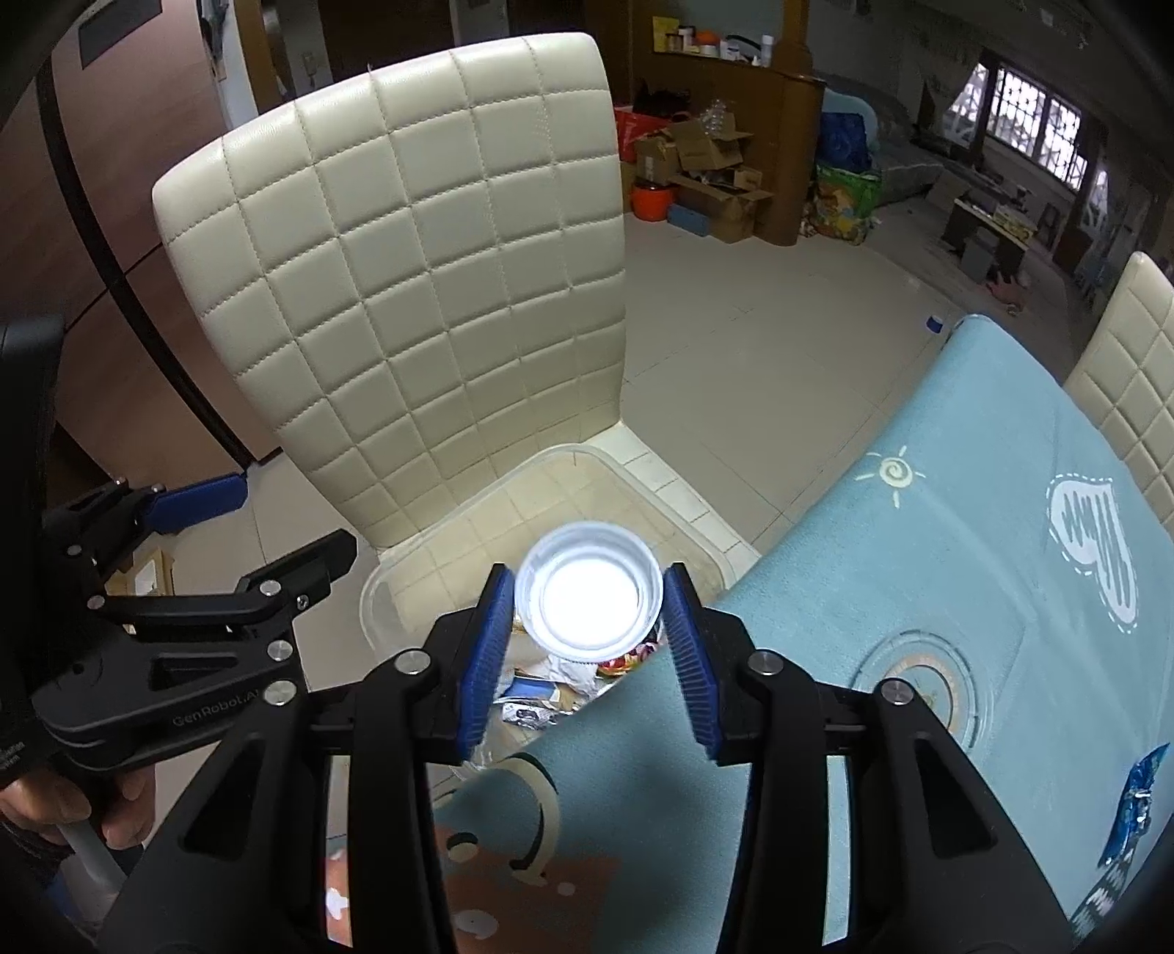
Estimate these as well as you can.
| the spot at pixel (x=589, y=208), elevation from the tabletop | 4.1 centimeters |
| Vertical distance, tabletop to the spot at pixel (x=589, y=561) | 7.4 centimeters |
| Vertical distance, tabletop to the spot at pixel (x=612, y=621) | 7.1 centimeters |
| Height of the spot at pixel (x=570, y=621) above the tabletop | 7.1 centimeters |
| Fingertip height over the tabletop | 6.6 centimeters |
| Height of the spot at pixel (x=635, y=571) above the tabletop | 7.3 centimeters |
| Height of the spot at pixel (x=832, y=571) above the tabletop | 0.0 centimeters |
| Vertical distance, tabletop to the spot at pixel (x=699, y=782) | 0.0 centimeters |
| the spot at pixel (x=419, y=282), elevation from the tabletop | 2.2 centimeters |
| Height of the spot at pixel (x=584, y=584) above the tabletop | 7.2 centimeters |
